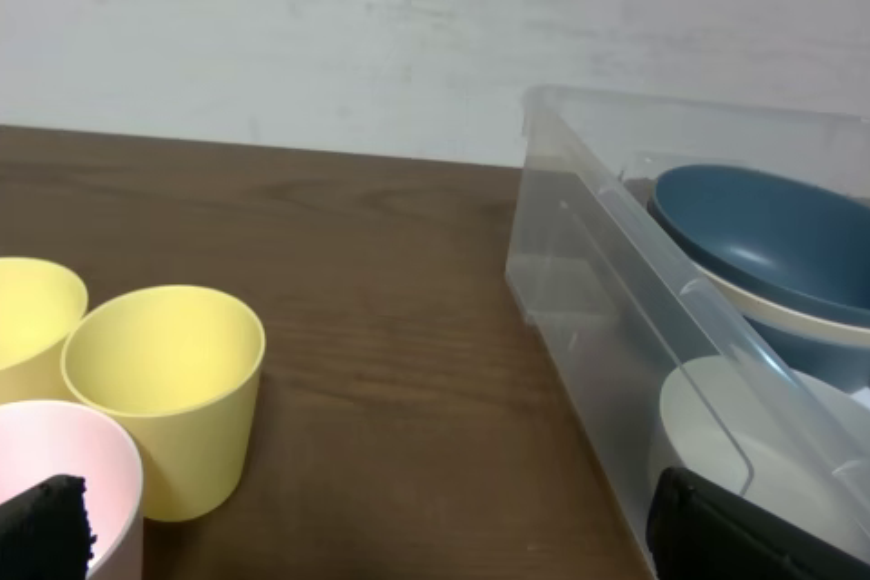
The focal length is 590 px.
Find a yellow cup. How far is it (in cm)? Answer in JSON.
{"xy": [165, 348], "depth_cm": 27.4}
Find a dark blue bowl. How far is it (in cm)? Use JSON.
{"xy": [785, 238], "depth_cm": 40.5}
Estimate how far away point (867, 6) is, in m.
0.539
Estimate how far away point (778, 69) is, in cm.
57.0
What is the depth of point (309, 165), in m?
0.574
